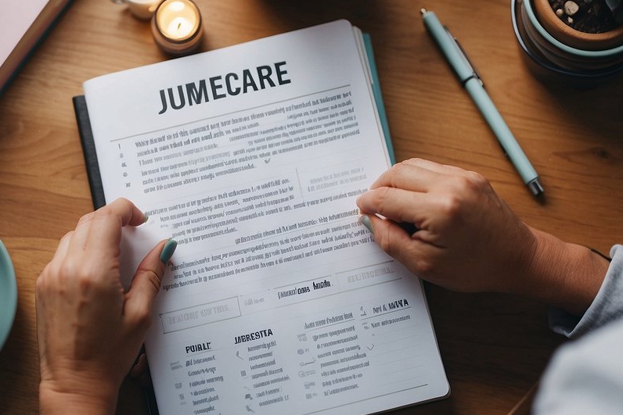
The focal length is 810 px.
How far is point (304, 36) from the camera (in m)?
0.556
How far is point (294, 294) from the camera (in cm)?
52.9
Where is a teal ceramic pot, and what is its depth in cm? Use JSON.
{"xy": [561, 52], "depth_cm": 51.7}
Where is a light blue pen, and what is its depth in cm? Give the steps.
Position in the image: (482, 100)
Edge pixels: (423, 9), (539, 194)
Size in the image = √((539 − 423)² + (194 − 9)²) = 218 px
Actual size ≈ 15.0 cm
Depth = focal length × actual size / size in the image = 810 × 15.0 / 218 = 55.7 cm
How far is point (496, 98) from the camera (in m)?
0.563
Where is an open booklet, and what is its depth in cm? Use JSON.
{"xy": [262, 237], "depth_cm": 53.2}
